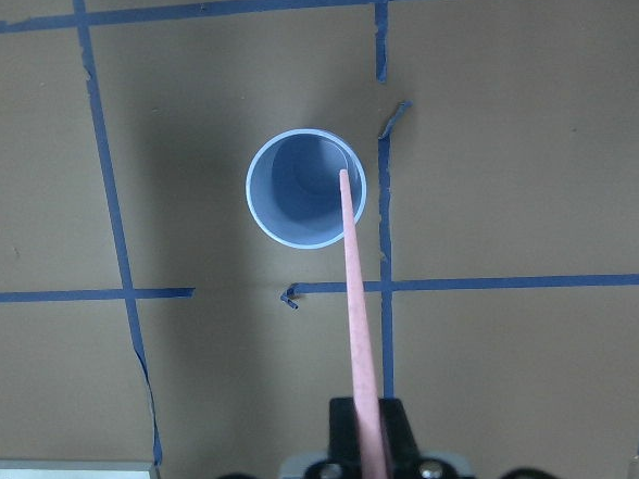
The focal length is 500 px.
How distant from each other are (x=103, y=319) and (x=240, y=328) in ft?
0.439

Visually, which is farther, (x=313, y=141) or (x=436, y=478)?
(x=313, y=141)

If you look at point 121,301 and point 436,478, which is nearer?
point 436,478

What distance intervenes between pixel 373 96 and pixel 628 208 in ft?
0.765

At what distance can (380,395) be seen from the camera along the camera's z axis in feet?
1.587

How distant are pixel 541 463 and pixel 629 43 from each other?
0.389 m

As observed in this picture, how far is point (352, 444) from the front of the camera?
0.417 feet

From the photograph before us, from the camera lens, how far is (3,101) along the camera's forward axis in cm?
43.7

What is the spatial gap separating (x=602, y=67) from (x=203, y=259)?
36.7 centimetres

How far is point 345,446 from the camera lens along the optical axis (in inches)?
4.95

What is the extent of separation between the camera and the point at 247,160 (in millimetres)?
432

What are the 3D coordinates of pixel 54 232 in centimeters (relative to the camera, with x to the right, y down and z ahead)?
(-24.3, -0.6, 46.7)

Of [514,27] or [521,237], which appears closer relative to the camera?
[514,27]

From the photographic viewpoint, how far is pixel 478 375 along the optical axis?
46.8cm

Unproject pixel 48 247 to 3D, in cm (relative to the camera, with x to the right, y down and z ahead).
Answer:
(-25.2, 0.7, 47.2)

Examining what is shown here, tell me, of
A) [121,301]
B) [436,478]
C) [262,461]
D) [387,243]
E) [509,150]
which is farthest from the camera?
[262,461]

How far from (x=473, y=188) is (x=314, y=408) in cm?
26.1

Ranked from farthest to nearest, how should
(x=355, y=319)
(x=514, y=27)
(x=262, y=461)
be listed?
(x=262, y=461) > (x=514, y=27) > (x=355, y=319)

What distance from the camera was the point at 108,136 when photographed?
43.7 centimetres

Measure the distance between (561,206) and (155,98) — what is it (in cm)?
35.2

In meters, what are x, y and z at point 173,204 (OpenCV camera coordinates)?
(-0.130, -0.031, 0.449)

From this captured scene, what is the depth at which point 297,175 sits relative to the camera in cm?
42.8

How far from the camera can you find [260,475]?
524mm
